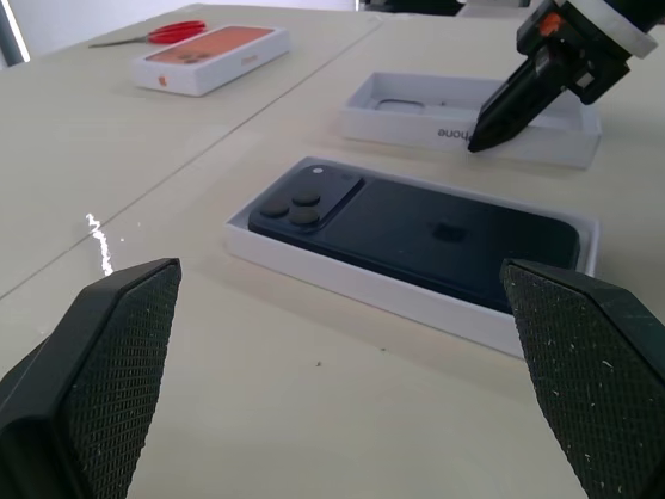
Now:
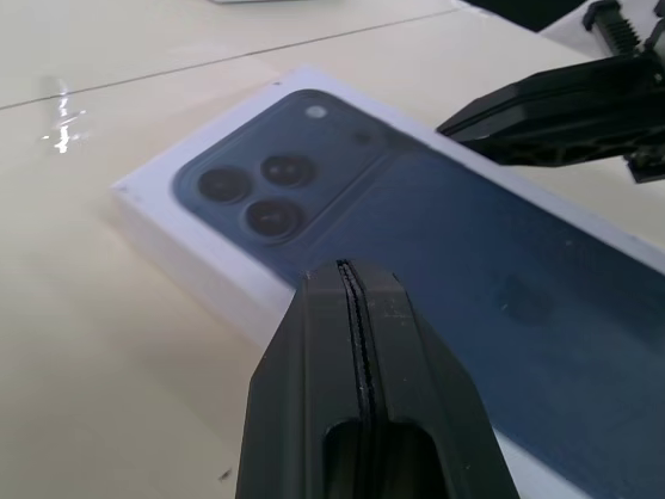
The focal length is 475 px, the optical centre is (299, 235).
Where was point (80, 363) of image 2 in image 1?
[220, 343]
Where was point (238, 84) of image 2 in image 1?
[238, 152]
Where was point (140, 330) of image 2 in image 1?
[245, 317]
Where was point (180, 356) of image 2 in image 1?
[273, 323]
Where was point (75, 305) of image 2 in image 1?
[203, 317]
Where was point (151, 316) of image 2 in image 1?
[247, 309]
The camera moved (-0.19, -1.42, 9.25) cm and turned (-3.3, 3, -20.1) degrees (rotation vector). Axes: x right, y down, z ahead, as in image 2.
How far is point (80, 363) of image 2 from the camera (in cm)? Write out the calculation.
Same point in image 1: (220, 343)
Lens distortion: small
Without the rotation = (220, 343) rotated by (3.3, -3, 20.1) degrees = (168, 278)
Parallax in x = 168 - 80 = 88 px
Pixels from centre = 168 - 299 = -131 px
Depth = (focal length * move right - pixels from centre * move ahead) / parallax = (475 * (-0.19) - (-131) * 9.25) / 88 = (-90.25 - (-1211.75)) / 88 = 1121.5 / 88 = 12.7 cm
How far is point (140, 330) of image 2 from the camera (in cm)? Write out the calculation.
Same point in image 1: (245, 317)
Lens distortion: small
Without the rotation = (245, 317) rotated by (3.3, -3, 20.1) degrees = (200, 262)
Parallax in y = 262 - 330 = -68 px
Pixels from centre = 262 - 235 = 27 px
Depth = (focal length * move down - pixels from centre * move ahead) / parallax = (475 * (-1.42) - 27 * 9.25) / (-68) = (-674.5 - 249.75) / (-68) = -924.25 / (-68) = 13.6 cm
